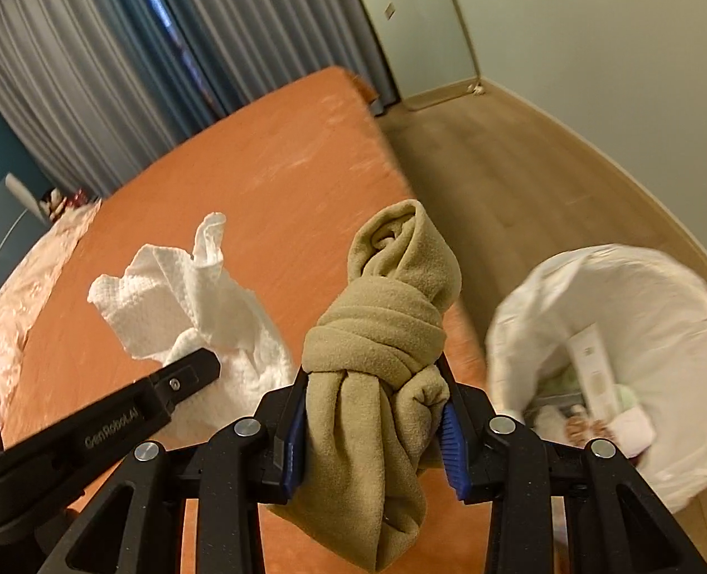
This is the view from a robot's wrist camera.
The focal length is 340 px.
<question>What is the depth value of point (531, 226)?
1) 2150 millimeters 2) 982 millimeters</question>
<answer>2</answer>
<question>I'd like the distance from the camera to point (259, 125).
1) 1726 millimeters 2) 1014 millimeters</question>
<answer>2</answer>
<question>distance camera point (339, 185)
1) 2542 millimeters 2) 1213 millimeters 3) 579 millimeters</question>
<answer>3</answer>
<question>camera to point (485, 325) distance pls
1) 259 millimeters 2) 143 millimeters 3) 850 millimeters 4) 470 millimeters</question>
<answer>3</answer>
<question>How far off is point (531, 226) from point (485, 325)?
1) 89 millimeters 2) 387 millimeters 3) 807 millimeters 4) 186 millimeters</question>
<answer>2</answer>
<question>Guess how far point (502, 68) is from the lens.
1) 285 millimeters 2) 1377 millimeters 3) 627 millimeters 4) 130 millimeters</question>
<answer>2</answer>
